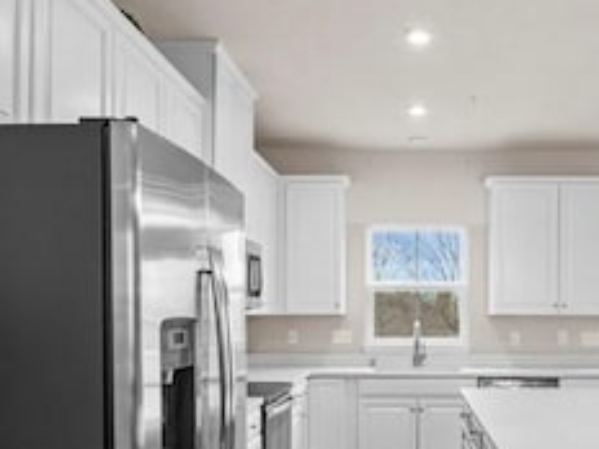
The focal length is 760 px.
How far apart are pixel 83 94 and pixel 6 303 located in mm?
1051

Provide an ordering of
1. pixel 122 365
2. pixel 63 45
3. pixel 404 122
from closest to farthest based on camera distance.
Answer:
pixel 122 365, pixel 63 45, pixel 404 122

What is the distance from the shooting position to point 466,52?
12.8 ft

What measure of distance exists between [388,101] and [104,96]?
7.97 ft

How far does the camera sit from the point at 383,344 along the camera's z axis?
237 inches

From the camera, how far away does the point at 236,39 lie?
152 inches

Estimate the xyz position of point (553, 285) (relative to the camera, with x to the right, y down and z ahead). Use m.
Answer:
(1.94, 0.46, 5.57)

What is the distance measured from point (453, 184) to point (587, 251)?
3.92ft

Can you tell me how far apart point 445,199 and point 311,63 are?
2.29 metres

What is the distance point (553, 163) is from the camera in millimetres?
5986

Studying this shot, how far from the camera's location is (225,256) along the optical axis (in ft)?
7.69

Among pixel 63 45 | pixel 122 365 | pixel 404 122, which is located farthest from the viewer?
pixel 404 122

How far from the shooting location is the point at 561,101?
15.4 ft

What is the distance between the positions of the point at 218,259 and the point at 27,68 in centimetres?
72

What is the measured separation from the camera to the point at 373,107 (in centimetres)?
496

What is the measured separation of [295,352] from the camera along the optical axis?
19.8 ft

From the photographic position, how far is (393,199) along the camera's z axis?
241 inches

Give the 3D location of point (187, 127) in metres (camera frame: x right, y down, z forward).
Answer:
(-0.48, -0.42, 3.65)

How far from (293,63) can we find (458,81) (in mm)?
940

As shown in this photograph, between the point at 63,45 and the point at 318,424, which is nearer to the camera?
the point at 63,45

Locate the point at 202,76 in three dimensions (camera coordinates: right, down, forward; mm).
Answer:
(-437, -697, 3921)

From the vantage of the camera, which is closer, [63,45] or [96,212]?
[96,212]

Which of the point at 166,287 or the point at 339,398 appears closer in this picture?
the point at 166,287
